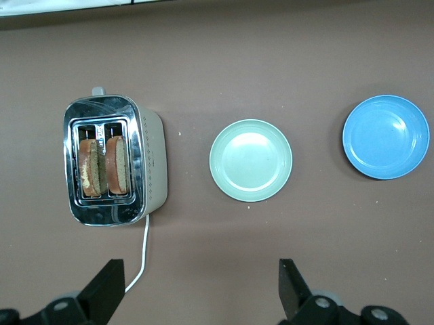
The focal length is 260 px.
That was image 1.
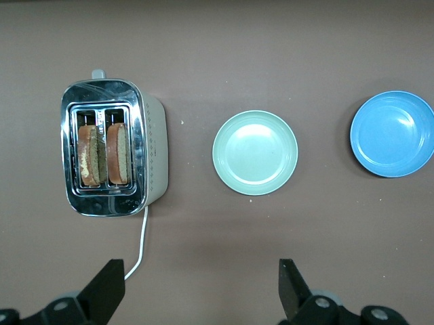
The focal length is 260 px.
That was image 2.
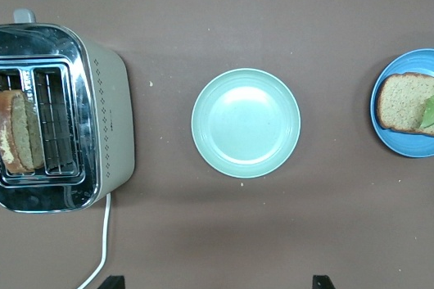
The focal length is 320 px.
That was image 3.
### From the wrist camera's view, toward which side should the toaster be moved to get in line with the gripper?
Right

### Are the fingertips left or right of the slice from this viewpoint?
Right

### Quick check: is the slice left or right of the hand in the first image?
Left

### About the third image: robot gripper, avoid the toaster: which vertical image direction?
Down

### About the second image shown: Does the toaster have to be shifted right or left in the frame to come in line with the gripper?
Right

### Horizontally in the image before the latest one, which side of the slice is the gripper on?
Right

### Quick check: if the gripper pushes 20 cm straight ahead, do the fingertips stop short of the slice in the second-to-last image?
Yes

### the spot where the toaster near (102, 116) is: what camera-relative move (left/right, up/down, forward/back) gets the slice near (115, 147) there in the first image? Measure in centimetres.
Left by 3.8 cm, up by 5.9 cm, forward by 3.2 cm

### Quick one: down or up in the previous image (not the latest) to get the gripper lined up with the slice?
Up

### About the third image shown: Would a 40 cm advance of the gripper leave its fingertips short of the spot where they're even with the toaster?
No

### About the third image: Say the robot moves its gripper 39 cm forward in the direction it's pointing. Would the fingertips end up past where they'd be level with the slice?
Yes

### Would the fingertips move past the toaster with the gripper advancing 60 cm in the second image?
Yes

